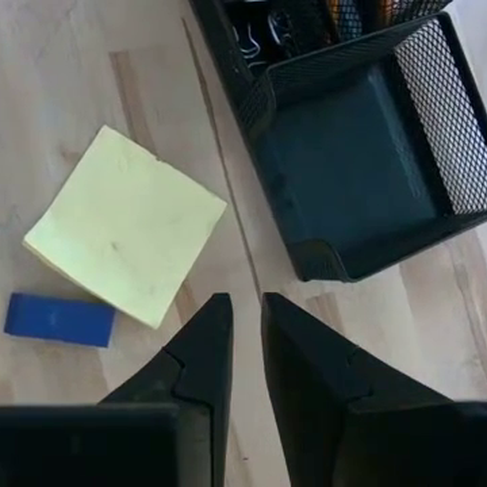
The true length of the small blue block, not its pixel size, is 49 millimetres.
From the image, the width of the small blue block is estimated at 20 millimetres.
The small blue block is at a depth of 210 millimetres.
